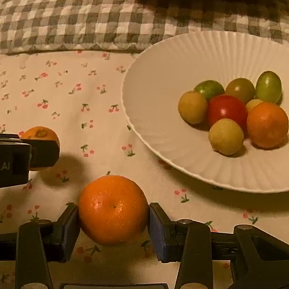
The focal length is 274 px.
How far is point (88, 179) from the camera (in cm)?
22.1
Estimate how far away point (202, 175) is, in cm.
16.7
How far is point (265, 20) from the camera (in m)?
0.290
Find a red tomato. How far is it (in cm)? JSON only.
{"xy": [227, 110], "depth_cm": 20.9}
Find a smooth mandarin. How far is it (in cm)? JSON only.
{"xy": [113, 210], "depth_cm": 12.0}
